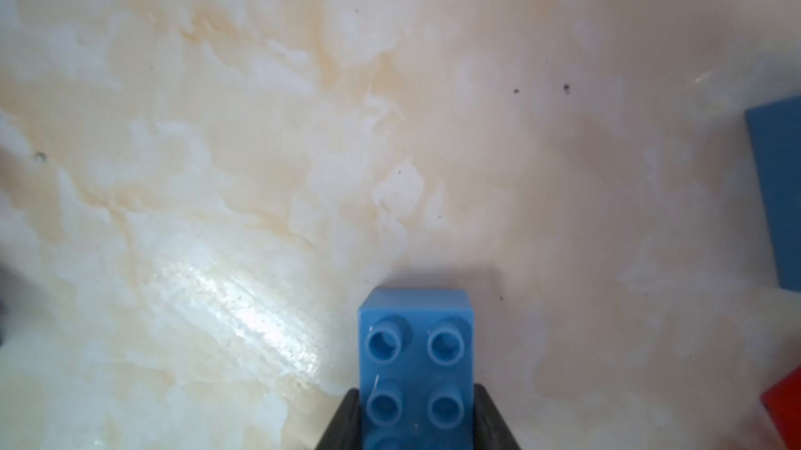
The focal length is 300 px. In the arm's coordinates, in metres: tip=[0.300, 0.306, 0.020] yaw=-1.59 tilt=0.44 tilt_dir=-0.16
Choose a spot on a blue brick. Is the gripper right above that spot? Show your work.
Blue brick: pixel (414, 323)
Spot straight below the gripper: (421, 408)
Gap right in the picture ≈ -0.004 m
Gap up in the picture ≈ 0.029 m
Picture right, in the arm's axes = (cos(yaw), sin(yaw)) = (cos(-1.59), sin(-1.59)) = (-0.019, -1.000)
Picture up, in the arm's axes = (-sin(yaw), cos(yaw)) = (1.000, -0.019)
Move = gap right * picture right + gap up * picture up = -0.004 * (-0.019, -1.000) + 0.029 * (1.000, -0.019) = (0.029, 0.003) m
New position = tip + move = (0.300, 0.306) + (0.029, 0.003) = (0.329, 0.309) m
Distance to move = sqrt(0.029^2 + 0.003^2) = 0.029 m
Lined up (within 0.02 m)? 0.029 >= 0.02, so no
